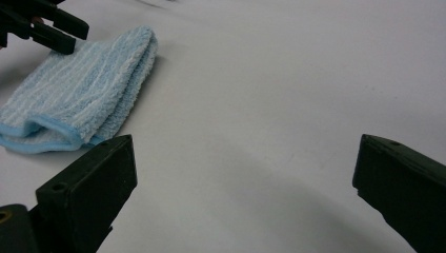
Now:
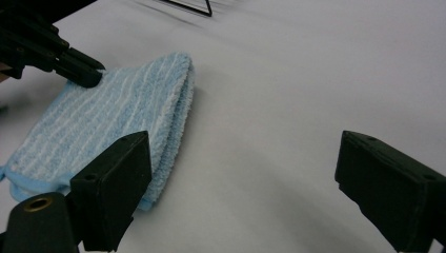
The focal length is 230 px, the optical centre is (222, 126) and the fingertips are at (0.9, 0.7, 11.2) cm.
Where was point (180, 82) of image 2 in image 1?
[140, 49]
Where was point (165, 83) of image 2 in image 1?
[127, 49]
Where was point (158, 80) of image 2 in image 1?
[123, 48]
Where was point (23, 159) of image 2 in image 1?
[5, 113]
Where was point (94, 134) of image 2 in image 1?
[65, 91]
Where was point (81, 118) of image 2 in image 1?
[57, 81]
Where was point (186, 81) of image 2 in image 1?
[147, 50]
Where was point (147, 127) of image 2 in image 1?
[109, 84]
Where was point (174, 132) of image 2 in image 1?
[130, 88]
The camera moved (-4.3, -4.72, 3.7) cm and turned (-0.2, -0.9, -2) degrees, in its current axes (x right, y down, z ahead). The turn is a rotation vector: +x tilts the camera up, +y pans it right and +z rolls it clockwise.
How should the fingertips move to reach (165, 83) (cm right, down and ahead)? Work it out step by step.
Same point in image 1: (127, 49)
Lens distortion: small
With the camera's turn undone = (127, 49) rotated by (0.2, 0.9, 2) degrees = (134, 45)
Shift in y = 45 - 83 = -38 px
Pixels from centre = 45 - 126 = -81 px
Depth = (focal length · move down - pixels from centre · move ahead) / shift = (230 · (-4.72) - (-81) · 3.7) / (-38) = (-1085.6 - (-299.7)) / (-38) = -785.9 / (-38) = 20.7 cm
Right of the camera = (x - centre x) · depth / focal length = (165 - 222) · 20.7 / 230 = -5.1 cm
Down from the camera = (y - centre y) · depth / focal length = (83 - 126) · 20.7 / 230 = -3.9 cm
Offset = (right, down, depth) - fingertips = (-5.1, -3.9, 20.7) - (0.9, 0.7, 11.2) = (-6.0, -4.6, 9.5) cm
Between the fingers? no
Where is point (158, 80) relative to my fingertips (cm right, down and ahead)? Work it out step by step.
Same point in image 1: (123, 48)
Lens distortion: small
With the camera's turn undone = (123, 48) rotated by (0.2, 0.9, 2) degrees = (130, 44)
Shift in y = 44 - 80 = -36 px
Pixels from centre = 44 - 126 = -82 px
Depth = (focal length · move down - pixels from centre · move ahead) / shift = (230 · (-4.72) - (-82) · 3.7) / (-36) = (-1085.6 - (-303.4)) / (-36) = -782.2 / (-36) = 21.7 cm
Right of the camera = (x - centre x) · depth / focal length = (158 - 222) · 21.7 / 230 = -6.0 cm
Down from the camera = (y - centre y) · depth / focal length = (80 - 126) · 21.7 / 230 = -4.3 cm
Offset = (right, down, depth) - fingertips = (-6.0, -4.3, 21.7) - (0.9, 0.7, 11.2) = (-6.9, -5.0, 10.5) cm
Between the fingers? no
